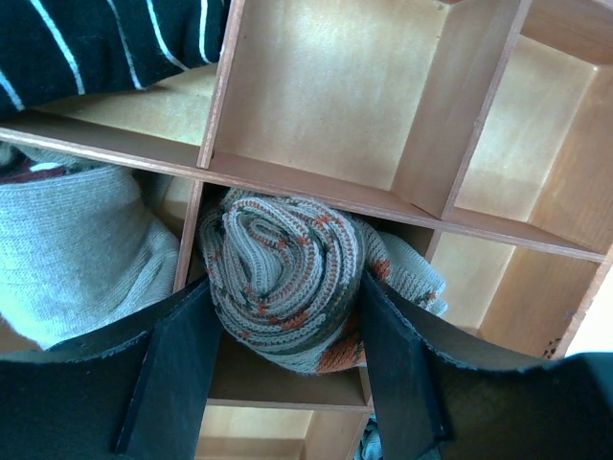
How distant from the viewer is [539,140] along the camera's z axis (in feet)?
0.591

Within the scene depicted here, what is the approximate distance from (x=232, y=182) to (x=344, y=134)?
2.51 inches

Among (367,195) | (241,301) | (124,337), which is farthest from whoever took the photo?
(367,195)

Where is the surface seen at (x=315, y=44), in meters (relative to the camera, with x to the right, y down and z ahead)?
(0.004, -0.073, 0.145)

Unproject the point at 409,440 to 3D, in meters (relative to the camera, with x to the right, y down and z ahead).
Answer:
(0.021, 0.043, 0.076)

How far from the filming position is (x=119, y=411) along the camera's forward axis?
6.7 cm

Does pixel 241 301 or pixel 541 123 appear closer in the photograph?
pixel 241 301

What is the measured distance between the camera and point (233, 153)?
0.150m

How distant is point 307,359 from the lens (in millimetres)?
124

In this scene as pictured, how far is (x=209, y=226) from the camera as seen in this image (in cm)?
12.1

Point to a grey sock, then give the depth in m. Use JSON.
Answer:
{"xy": [77, 249], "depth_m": 0.122}

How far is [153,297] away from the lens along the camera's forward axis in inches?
5.13

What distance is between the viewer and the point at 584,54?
0.161 metres

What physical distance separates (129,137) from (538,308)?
0.635 feet

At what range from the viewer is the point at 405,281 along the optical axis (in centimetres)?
12.6

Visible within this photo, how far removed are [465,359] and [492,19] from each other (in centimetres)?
12.0

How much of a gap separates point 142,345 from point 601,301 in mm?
264

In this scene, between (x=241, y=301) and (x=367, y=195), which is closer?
(x=241, y=301)
